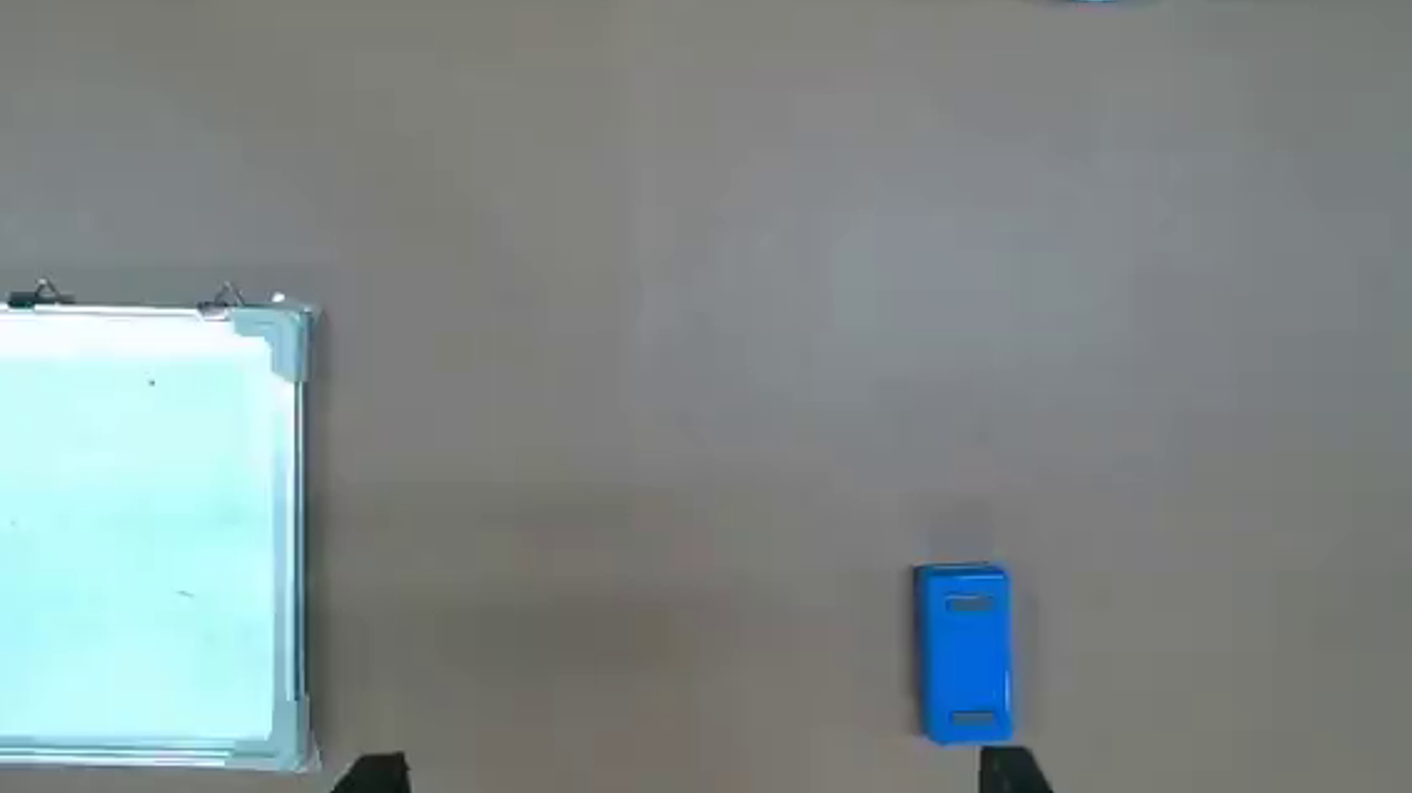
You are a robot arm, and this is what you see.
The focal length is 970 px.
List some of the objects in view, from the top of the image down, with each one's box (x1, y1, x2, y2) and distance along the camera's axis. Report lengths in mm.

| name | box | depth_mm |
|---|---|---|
| black binder clip | [7, 277, 77, 309] | 615 |
| blue whiteboard eraser | [916, 564, 1015, 746] | 598 |

